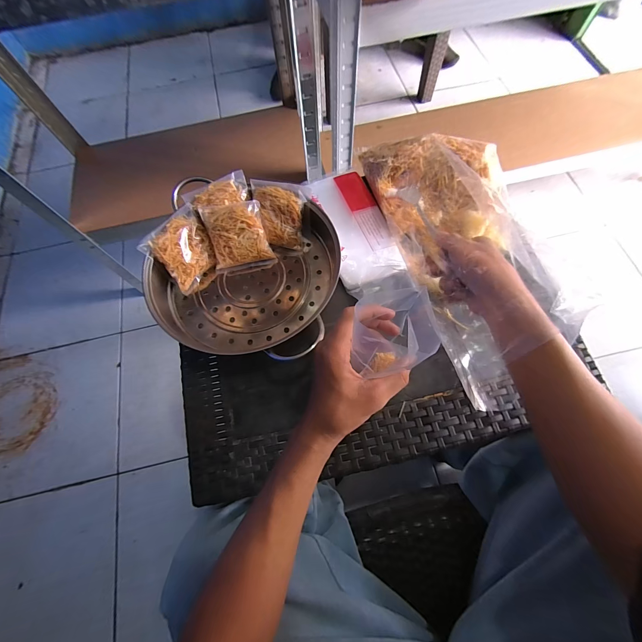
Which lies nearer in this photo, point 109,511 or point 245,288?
point 245,288

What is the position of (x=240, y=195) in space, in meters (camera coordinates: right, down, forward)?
(-0.122, -0.190, 0.447)

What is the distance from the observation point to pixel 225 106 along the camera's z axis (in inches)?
52.01

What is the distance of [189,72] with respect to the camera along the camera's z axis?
4.562 ft

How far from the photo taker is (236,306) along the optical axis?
43.7 cm

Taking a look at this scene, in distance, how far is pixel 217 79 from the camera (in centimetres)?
136.1

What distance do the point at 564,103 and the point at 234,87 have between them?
1.285 m

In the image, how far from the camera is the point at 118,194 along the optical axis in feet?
2.316

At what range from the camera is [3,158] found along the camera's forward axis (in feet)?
3.795

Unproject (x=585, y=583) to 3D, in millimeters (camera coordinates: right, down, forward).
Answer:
(267, 265, 299)

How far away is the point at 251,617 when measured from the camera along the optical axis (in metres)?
0.242

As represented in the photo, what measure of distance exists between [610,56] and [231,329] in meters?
2.315

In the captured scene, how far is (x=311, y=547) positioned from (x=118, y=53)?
7.420 feet

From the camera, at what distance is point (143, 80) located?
1391mm

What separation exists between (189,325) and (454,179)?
0.446 metres

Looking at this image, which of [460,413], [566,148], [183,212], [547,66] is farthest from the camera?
[547,66]

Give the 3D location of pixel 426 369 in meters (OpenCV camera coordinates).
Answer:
(0.141, 0.064, 0.394)

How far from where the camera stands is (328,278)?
0.442m

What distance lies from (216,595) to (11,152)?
175.7 cm

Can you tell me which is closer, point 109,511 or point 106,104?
point 109,511

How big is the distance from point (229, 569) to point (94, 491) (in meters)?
0.729

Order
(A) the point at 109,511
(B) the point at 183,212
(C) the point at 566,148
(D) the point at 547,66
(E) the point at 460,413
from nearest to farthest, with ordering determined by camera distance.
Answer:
1. (E) the point at 460,413
2. (B) the point at 183,212
3. (A) the point at 109,511
4. (C) the point at 566,148
5. (D) the point at 547,66
